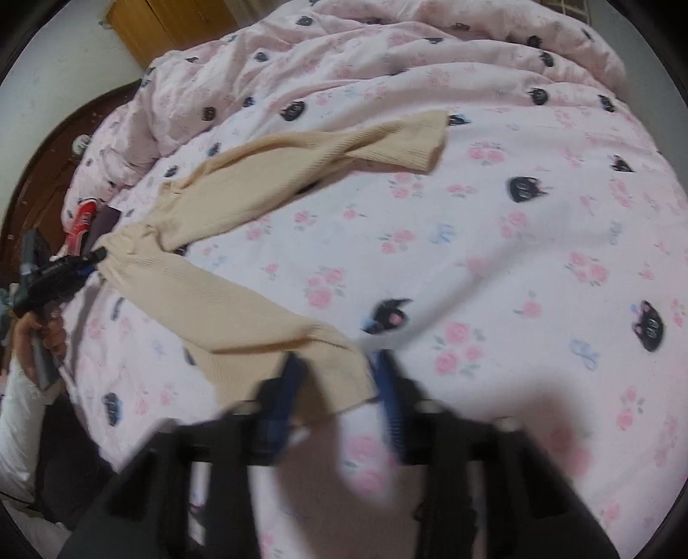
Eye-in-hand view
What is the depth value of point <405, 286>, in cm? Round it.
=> About 14cm.
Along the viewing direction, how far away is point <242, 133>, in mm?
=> About 310mm.
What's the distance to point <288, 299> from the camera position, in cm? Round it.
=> About 16cm.
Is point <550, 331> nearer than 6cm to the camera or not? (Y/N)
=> N.
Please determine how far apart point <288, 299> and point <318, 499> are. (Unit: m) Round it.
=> About 0.12m.
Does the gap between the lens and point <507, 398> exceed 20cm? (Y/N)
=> N.
